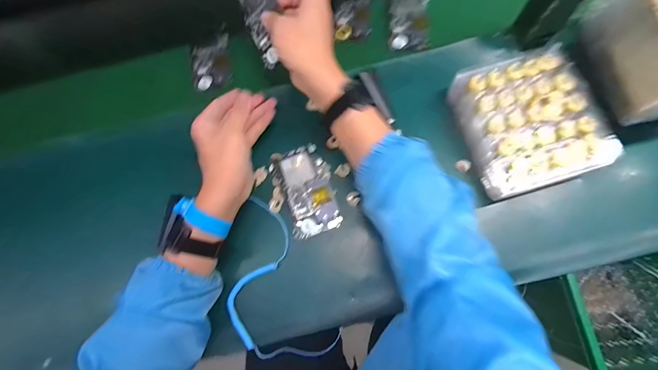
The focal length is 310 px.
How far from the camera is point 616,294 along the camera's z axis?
0.616m

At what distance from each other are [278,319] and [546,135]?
1.343ft

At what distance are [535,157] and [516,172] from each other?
27 mm

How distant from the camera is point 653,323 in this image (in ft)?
1.937

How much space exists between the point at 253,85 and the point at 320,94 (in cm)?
21.0

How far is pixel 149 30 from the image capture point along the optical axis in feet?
2.594

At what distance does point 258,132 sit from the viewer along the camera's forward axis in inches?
17.30

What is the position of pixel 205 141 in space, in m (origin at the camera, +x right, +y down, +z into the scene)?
(-0.145, -0.052, 0.370)

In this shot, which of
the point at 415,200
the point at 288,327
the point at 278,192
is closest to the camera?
the point at 415,200

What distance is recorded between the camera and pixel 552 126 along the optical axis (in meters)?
0.389

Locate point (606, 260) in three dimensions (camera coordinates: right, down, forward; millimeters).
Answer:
(346, 94, 391)

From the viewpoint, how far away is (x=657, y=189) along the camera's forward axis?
0.419 metres

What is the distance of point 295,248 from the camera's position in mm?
429

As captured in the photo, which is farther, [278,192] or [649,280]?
[649,280]

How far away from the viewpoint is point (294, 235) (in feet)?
1.416

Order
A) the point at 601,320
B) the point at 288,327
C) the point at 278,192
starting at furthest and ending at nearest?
1. the point at 601,320
2. the point at 278,192
3. the point at 288,327

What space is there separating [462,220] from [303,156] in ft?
0.778

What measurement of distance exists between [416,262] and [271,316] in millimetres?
213

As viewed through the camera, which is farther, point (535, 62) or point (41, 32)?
point (41, 32)

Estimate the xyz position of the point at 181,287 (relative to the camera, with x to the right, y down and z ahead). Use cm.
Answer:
(-16.2, 11.2, 34.5)

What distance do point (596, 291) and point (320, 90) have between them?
70.0cm

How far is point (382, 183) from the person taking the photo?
1.085 ft

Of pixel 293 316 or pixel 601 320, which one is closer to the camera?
pixel 293 316
